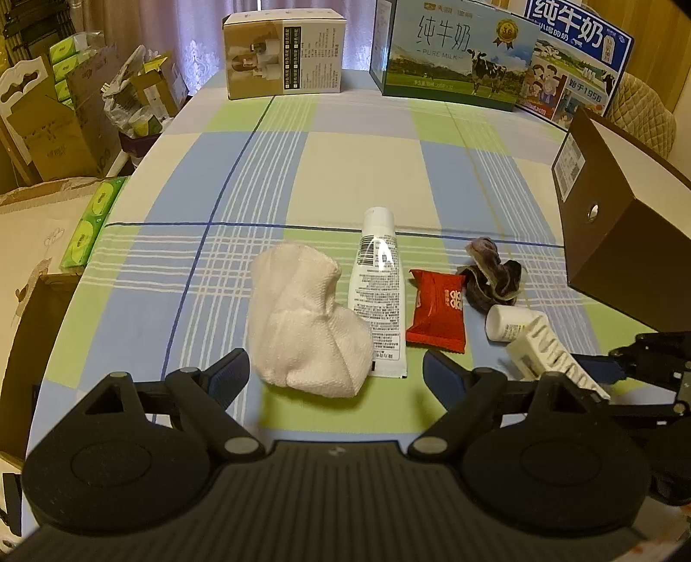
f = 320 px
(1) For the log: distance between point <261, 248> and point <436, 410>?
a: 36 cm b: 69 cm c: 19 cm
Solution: c
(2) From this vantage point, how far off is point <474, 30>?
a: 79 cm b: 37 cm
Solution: b
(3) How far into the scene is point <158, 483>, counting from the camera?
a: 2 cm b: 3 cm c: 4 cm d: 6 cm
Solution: c
